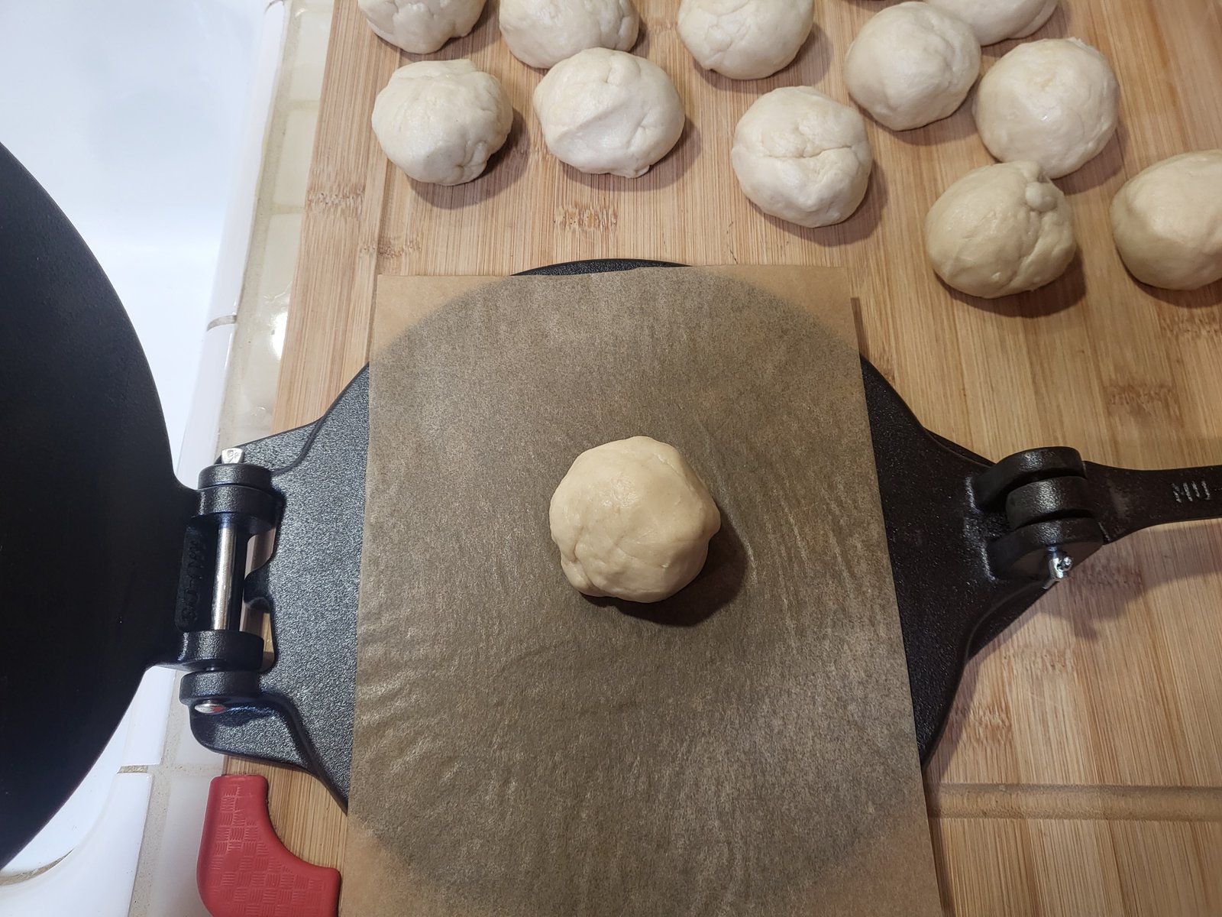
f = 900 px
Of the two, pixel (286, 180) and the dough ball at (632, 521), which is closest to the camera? dough ball at (632, 521)
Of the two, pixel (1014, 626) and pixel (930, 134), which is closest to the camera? pixel (1014, 626)
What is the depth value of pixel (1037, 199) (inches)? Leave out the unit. 13.2
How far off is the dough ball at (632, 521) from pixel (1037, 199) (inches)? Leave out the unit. 7.8
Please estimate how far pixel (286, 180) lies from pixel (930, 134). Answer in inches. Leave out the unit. 11.1
